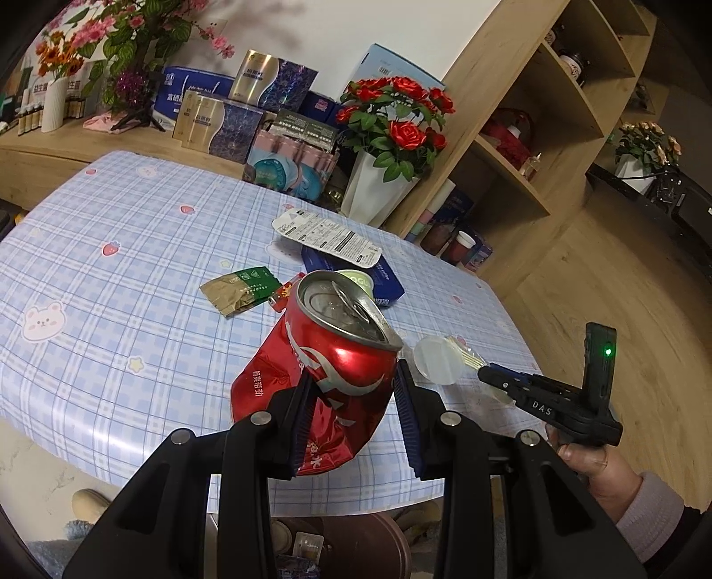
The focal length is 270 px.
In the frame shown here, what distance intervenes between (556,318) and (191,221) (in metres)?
1.01

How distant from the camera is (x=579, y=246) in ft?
2.25

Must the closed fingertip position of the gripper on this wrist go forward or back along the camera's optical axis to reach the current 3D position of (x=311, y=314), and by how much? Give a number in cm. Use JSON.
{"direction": "back", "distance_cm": 2.7}

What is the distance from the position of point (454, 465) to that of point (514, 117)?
1.09 meters

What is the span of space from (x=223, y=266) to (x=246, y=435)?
0.32 meters

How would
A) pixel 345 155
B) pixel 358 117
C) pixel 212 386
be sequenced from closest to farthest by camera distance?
pixel 212 386 → pixel 358 117 → pixel 345 155

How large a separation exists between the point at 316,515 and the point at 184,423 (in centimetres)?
14.6

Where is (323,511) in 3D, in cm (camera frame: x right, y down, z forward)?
(-2.9, 20.3, 19.8)

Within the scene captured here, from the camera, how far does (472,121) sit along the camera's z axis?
52.7cm

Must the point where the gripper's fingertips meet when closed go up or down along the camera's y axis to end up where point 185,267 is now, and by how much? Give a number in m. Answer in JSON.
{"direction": "up", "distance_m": 0.071}

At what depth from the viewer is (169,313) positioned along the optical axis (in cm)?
25.1

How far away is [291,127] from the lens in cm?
61.9

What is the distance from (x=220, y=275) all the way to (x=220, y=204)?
19.1 cm

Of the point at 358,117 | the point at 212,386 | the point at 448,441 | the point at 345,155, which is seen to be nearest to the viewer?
the point at 448,441

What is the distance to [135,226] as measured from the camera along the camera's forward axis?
29.7cm

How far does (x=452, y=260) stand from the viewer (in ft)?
2.79

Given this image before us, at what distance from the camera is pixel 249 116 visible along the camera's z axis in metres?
0.57

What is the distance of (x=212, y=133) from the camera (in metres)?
0.59

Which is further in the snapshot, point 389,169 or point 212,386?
point 389,169

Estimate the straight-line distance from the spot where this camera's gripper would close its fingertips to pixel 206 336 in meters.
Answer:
0.20

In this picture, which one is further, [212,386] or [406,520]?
[406,520]

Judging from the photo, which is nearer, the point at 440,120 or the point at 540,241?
the point at 440,120

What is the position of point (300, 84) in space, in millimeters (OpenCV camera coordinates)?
(-146, -572, 569)

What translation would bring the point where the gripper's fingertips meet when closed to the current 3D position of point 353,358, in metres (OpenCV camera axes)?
(0.000, -0.012, -0.034)

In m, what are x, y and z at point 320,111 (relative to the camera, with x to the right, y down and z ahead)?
(-0.101, -0.550, 0.681)

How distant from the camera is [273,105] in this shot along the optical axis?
603mm

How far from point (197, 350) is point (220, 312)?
0.194ft
